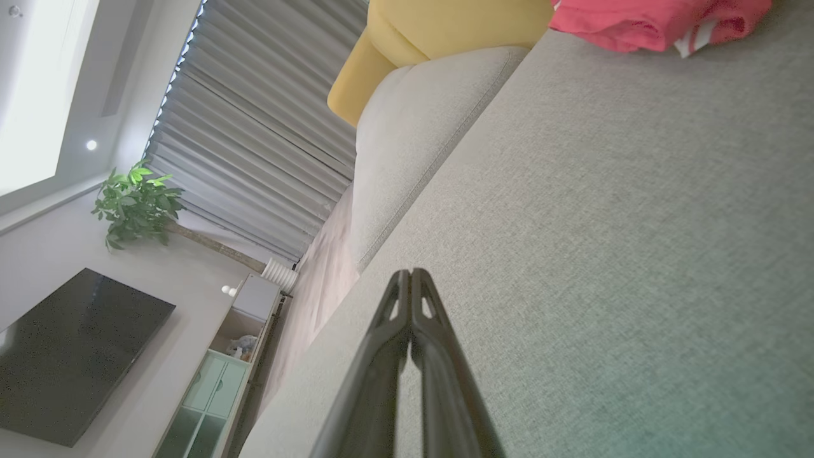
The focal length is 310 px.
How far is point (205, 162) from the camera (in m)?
3.457
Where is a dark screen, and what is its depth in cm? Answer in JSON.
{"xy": [70, 357], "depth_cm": 184.4}
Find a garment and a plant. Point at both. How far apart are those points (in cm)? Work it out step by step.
Garment: pixel (655, 23), depth ≈ 15.1 cm
Plant: pixel (137, 203), depth ≈ 271.5 cm
Offset across the image ≈ 254.6 cm
Depth offset = 271.5 − 15.1 = 256.4 cm
Total distance = √(offset across the image² + depth offset²) = √(254.6² + 256.4²) = 361.3 cm
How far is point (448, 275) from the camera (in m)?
0.246
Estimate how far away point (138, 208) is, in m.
2.739
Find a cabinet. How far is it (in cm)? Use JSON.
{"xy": [217, 387], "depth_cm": 205.1}
